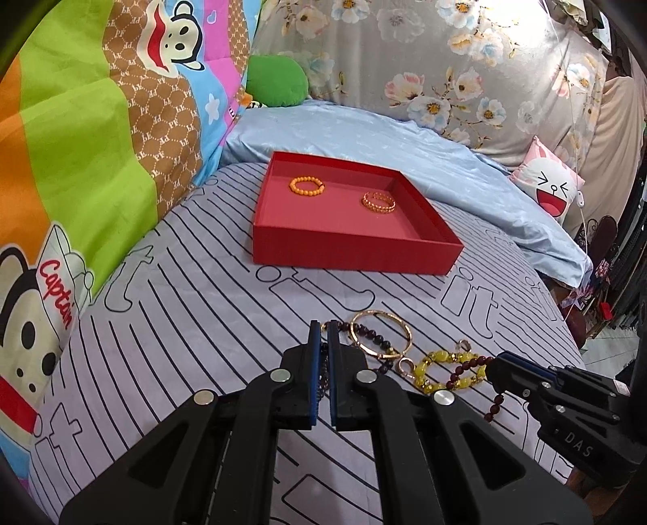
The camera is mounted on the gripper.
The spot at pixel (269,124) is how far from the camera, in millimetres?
561
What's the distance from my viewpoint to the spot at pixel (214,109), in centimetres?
37.1
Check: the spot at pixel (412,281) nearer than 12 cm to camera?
no
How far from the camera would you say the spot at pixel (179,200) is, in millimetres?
321
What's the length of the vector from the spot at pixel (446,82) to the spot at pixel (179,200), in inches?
47.2
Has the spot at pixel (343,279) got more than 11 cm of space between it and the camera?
yes
